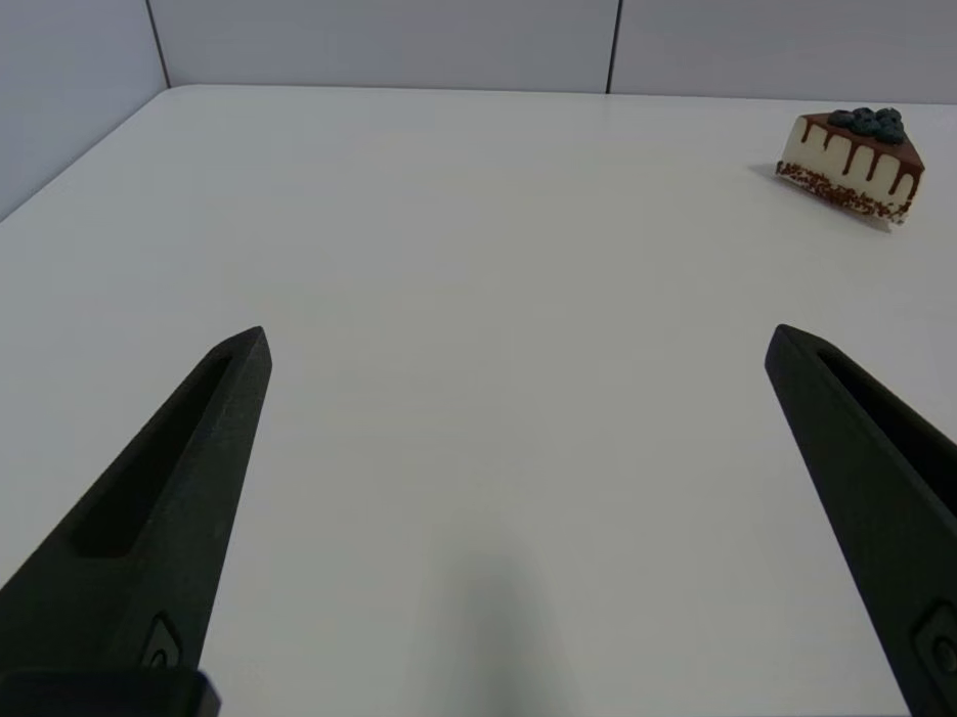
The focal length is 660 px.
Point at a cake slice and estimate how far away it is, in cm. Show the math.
Location: (852, 160)
Edges: (792, 130), (920, 176)
Apparent size = √((920 - 792)² + (176 - 130)²) = 136 px
Actual size ≈ 8.5 cm
Distance = focal length × actual size / apparent size = 660 × 8.5 / 136 = 41.2 cm
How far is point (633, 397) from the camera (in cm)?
27.9
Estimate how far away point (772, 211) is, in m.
0.425
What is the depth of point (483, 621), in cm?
19.7
